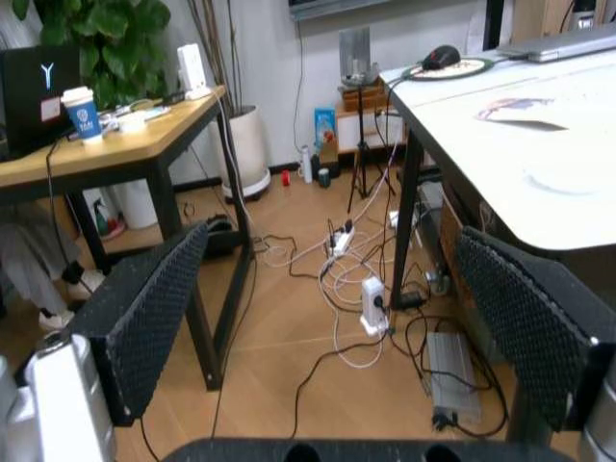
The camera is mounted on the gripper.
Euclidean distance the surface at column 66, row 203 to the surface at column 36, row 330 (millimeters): 910
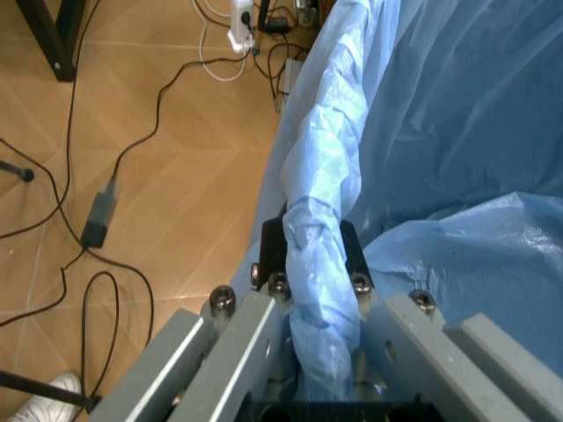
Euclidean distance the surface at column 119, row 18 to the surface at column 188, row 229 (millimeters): 791
